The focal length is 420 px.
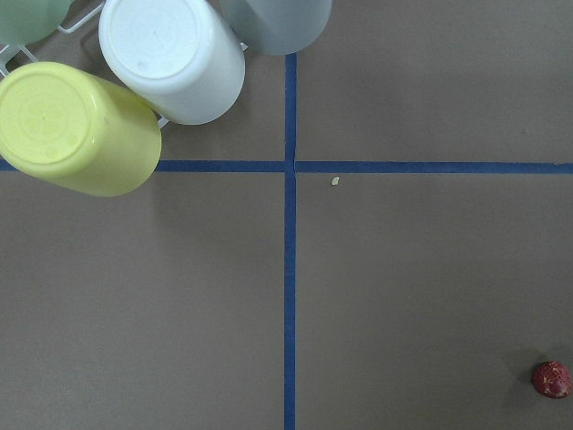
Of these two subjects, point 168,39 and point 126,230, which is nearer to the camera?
point 168,39

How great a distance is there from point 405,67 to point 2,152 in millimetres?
305

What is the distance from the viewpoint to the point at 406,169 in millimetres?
369

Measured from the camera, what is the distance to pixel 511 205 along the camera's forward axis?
0.371 m

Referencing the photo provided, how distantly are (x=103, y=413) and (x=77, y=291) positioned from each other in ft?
0.357

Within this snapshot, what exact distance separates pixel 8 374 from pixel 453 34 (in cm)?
48.4

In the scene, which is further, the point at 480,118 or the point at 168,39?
the point at 480,118

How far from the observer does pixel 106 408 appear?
1.201ft

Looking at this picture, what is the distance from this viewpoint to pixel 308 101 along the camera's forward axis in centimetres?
36.4

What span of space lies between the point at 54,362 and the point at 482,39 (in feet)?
1.521

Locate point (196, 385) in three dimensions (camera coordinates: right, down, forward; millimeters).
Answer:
(-78, 149, 368)

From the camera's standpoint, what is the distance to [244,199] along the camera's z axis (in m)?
0.365

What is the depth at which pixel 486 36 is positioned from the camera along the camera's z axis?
1.204 ft

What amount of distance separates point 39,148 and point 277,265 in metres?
0.210

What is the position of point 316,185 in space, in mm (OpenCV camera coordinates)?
(26, -26, 366)

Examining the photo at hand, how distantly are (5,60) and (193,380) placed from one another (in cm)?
31.3

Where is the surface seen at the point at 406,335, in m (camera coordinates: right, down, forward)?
(0.106, 0.106, 0.371)

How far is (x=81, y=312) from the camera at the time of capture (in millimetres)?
363

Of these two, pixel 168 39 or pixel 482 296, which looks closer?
pixel 168 39

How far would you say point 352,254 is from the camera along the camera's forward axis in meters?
0.368

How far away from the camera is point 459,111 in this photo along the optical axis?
36.8 centimetres
